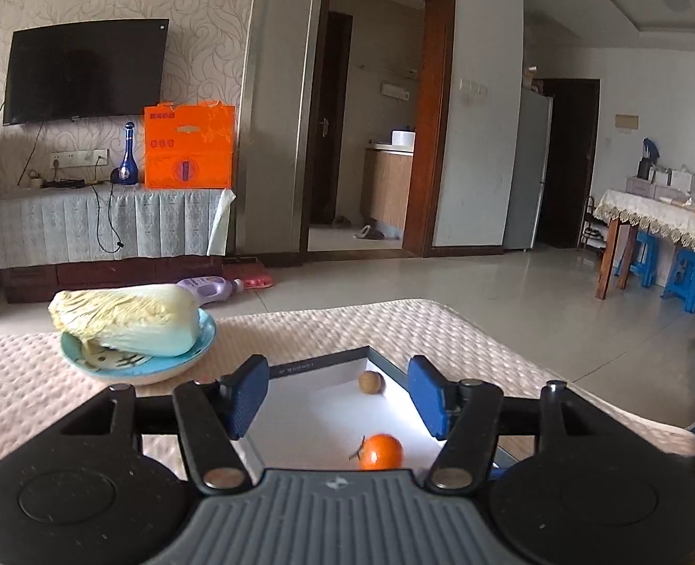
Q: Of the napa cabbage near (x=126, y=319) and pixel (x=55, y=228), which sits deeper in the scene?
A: pixel (x=55, y=228)
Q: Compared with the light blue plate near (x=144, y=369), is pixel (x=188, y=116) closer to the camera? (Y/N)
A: N
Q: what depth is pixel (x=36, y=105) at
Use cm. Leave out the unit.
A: 135
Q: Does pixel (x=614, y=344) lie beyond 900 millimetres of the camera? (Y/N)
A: Y
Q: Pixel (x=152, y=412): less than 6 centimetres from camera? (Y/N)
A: N
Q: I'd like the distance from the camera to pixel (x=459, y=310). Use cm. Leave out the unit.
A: 203
